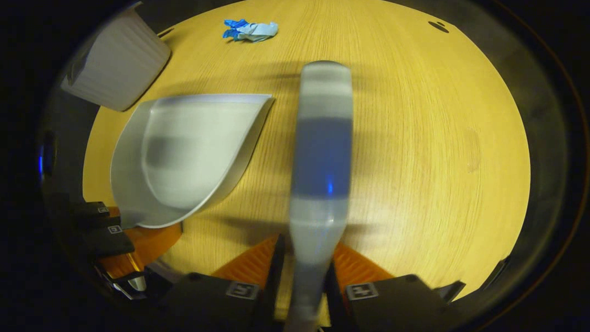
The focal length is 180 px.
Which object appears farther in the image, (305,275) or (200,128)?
(200,128)

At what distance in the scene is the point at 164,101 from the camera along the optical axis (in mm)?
194

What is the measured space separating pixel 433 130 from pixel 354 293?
0.659 feet

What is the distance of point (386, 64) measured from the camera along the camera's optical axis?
0.17 m

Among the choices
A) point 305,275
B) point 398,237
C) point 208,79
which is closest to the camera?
point 305,275

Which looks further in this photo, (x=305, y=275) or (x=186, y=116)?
(x=186, y=116)

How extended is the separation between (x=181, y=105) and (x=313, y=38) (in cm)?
21.9

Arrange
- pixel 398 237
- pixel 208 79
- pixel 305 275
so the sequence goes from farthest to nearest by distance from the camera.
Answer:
1. pixel 208 79
2. pixel 398 237
3. pixel 305 275

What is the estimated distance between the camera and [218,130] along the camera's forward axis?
18.2cm

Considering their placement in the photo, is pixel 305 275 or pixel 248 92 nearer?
pixel 305 275

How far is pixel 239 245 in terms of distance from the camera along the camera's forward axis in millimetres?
162

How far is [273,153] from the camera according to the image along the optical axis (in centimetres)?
17.2

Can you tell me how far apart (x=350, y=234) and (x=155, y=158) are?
0.26 meters

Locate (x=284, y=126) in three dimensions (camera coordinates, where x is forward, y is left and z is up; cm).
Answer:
(17.5, 1.1, 4.6)

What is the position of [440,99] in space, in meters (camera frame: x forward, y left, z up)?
(0.158, -0.193, 0.101)

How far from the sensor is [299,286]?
98mm

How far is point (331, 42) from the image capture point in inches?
7.49

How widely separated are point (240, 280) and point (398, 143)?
189mm

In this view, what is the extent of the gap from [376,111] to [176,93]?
0.28 m

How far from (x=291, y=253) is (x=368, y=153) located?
0.439 ft

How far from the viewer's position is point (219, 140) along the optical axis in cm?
18.0

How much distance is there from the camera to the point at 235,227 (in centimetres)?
16.5

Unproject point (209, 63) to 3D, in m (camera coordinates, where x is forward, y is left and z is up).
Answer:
(0.210, 0.137, 0.185)
